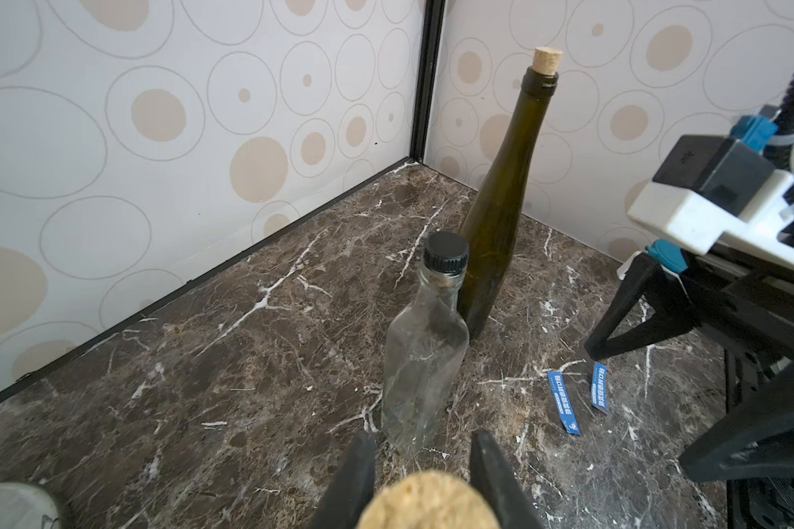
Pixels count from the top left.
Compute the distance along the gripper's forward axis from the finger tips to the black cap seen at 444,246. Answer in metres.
~0.121 m

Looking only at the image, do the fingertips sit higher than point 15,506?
yep

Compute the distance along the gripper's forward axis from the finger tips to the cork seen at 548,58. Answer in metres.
~0.241 m

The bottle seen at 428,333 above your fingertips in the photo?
yep

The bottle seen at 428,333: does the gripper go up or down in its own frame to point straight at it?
down

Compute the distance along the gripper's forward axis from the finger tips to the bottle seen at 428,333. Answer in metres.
~0.129 m

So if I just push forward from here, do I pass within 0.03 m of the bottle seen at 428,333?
nope

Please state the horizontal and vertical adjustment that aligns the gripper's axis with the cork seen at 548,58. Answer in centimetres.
right 10.3 cm / up 10.7 cm

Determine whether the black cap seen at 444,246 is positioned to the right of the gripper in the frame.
yep

